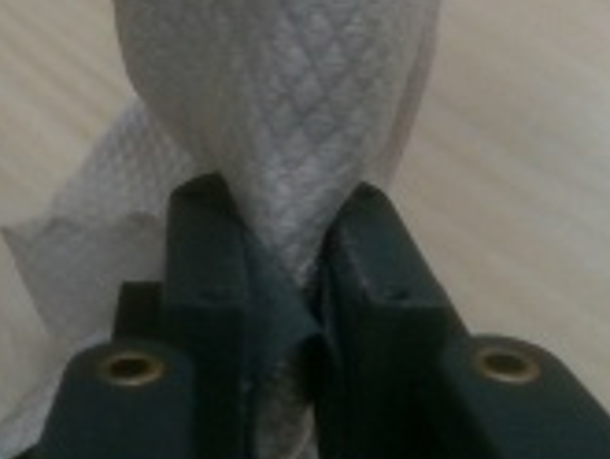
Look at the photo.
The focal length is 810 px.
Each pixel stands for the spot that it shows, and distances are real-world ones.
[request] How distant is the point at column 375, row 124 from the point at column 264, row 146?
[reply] 1.2 cm
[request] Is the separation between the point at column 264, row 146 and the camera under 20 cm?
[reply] yep
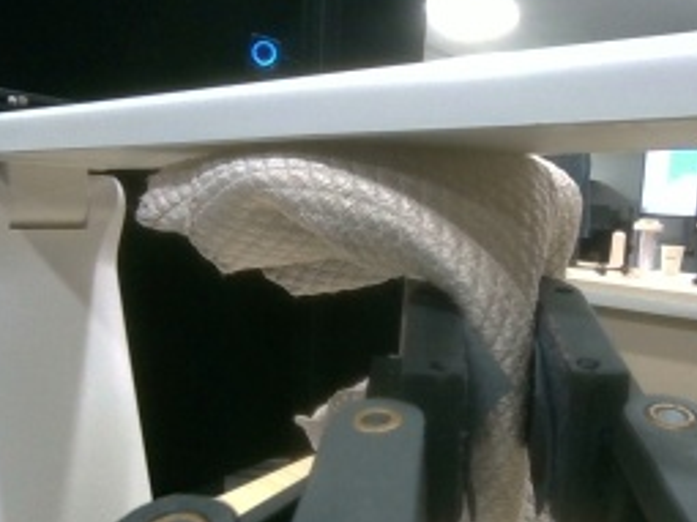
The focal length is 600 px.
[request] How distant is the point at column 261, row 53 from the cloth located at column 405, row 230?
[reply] 149.0 cm
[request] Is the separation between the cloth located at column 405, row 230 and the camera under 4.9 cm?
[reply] nope
